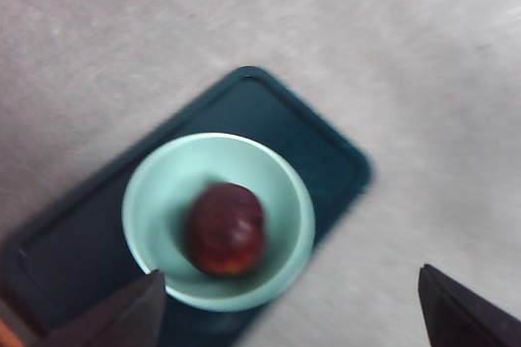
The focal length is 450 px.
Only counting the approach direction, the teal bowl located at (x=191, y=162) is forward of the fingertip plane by 8.4in.
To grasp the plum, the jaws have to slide left.
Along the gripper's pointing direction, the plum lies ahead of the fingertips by 6.6in.
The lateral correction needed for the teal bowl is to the left.
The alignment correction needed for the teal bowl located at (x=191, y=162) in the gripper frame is 3.1in to the left and 1.6in down.
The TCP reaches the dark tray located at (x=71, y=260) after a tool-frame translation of 6.2in to the left, 3.8in down and 6.6in forward.
